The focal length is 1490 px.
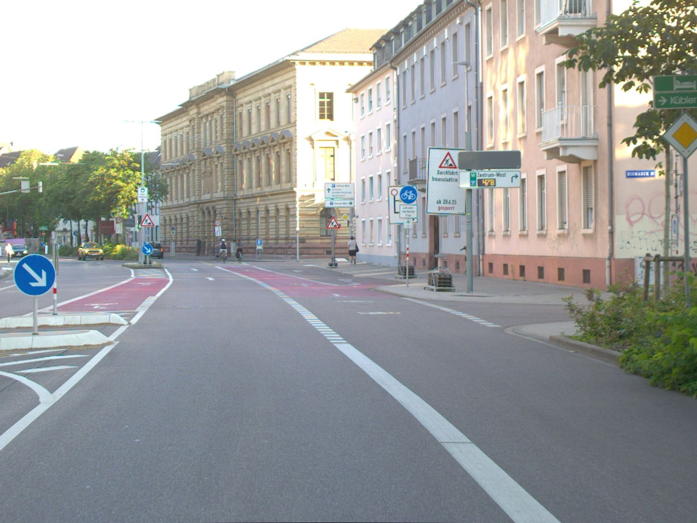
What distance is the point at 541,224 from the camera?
51775mm

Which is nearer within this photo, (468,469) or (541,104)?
(468,469)

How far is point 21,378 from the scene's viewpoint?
16.4 meters

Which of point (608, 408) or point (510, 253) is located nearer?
point (608, 408)

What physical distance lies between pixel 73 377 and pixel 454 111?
2097 inches

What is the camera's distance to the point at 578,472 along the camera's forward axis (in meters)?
10.3

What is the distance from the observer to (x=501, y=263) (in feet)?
192

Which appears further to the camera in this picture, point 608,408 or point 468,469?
point 608,408

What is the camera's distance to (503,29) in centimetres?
5840

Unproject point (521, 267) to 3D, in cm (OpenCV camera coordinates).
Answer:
(633, 21, 5475)

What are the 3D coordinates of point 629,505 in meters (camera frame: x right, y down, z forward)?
(1.66, 1.44, 8.88)

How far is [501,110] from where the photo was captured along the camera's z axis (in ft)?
192

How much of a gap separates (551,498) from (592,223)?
120 feet

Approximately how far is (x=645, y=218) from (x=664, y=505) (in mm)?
32799

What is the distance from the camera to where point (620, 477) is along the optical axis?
998 cm

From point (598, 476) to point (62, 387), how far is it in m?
7.11

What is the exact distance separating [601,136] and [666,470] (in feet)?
114

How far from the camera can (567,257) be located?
47764mm

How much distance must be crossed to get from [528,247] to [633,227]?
1297 cm

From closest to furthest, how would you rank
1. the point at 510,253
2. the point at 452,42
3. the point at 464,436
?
the point at 464,436 → the point at 510,253 → the point at 452,42

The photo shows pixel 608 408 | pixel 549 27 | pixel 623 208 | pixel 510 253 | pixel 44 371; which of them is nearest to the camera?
pixel 608 408

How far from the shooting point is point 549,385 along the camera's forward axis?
16156 mm

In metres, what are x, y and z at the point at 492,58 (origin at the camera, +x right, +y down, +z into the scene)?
(5.75, -8.05, 59.74)
